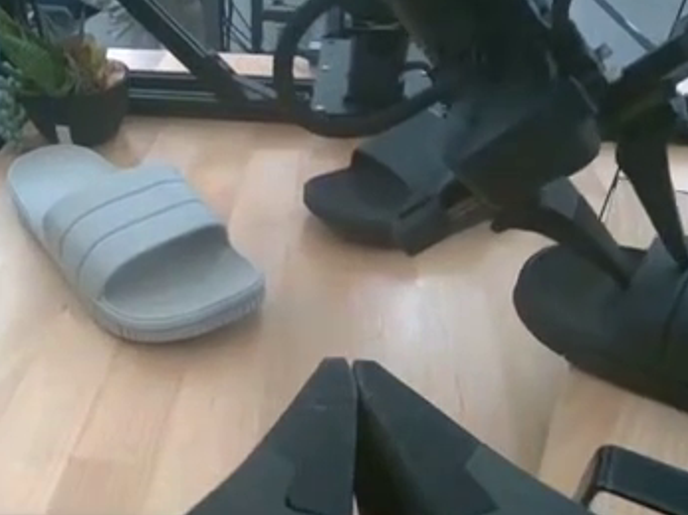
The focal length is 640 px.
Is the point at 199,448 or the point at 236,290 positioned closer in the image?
the point at 199,448

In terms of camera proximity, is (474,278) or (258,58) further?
(258,58)

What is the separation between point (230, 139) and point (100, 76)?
0.429 ft

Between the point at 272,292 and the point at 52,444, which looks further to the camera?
the point at 272,292

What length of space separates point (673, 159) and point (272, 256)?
1.325 ft

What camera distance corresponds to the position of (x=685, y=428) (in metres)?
0.316

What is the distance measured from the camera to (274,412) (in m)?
0.354

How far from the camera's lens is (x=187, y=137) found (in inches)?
24.48

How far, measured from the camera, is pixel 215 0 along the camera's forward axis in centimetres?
194.5

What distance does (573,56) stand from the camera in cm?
28.2

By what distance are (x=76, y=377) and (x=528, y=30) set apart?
29.8 centimetres

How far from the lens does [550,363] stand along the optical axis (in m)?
0.400

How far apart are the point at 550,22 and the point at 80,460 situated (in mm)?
302

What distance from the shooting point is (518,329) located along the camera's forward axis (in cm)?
42.4

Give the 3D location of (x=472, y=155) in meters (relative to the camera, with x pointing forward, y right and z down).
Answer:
(0.263, 0.051, -0.040)

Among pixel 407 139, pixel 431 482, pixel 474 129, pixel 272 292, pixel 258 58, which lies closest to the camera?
pixel 431 482

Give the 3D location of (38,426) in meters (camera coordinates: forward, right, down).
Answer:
(0.333, -0.166, 0.092)

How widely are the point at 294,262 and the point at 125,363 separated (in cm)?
14.5

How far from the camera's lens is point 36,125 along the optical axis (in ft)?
1.874

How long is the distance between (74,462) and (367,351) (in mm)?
180

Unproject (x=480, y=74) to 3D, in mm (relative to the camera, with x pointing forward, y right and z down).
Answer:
(286, 58, -78)

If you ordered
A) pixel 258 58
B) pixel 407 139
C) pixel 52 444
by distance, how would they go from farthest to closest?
pixel 258 58 > pixel 407 139 > pixel 52 444

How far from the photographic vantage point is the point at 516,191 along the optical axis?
0.270 meters
